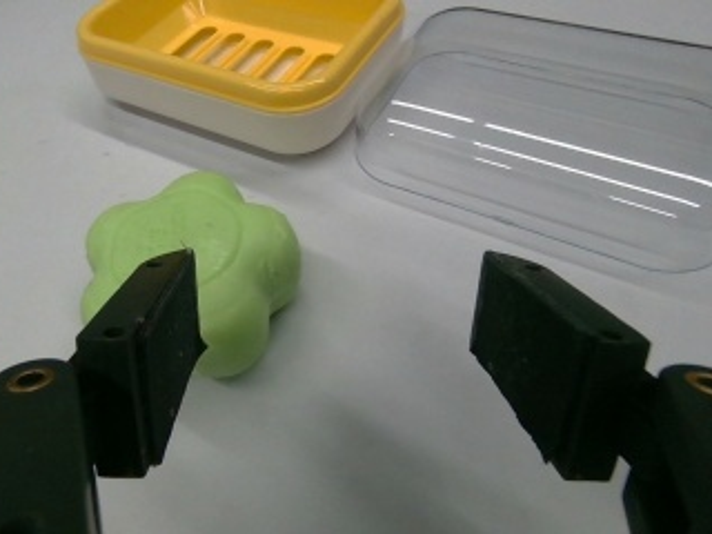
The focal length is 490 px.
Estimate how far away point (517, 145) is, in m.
0.19
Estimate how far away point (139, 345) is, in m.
0.07
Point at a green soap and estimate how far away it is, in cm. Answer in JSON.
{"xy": [199, 216], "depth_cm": 14.0}
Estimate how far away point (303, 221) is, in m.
0.18
